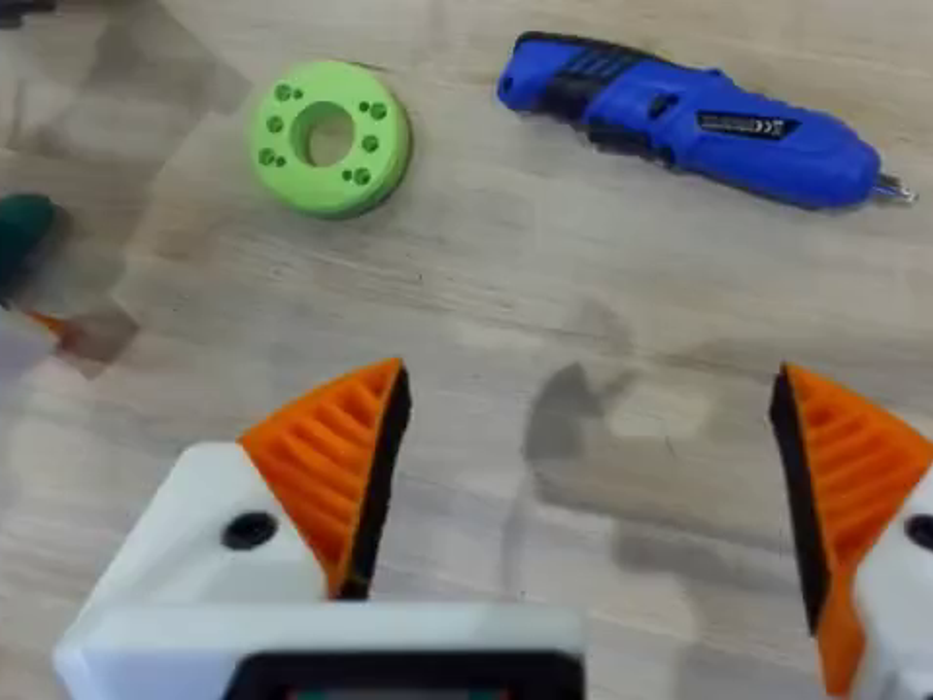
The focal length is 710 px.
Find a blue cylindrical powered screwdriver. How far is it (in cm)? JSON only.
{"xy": [659, 109], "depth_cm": 36.7}
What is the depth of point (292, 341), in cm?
41.7
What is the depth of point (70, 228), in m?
0.434
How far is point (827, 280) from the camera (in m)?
0.391
